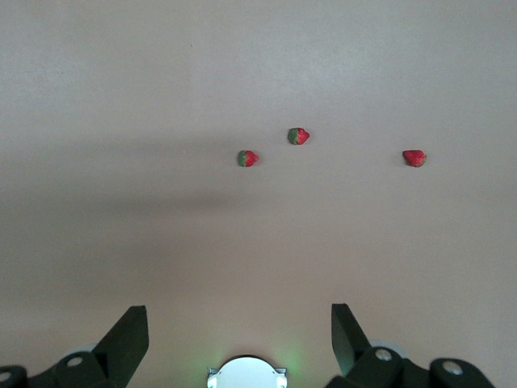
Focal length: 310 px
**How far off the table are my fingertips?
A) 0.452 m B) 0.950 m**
A

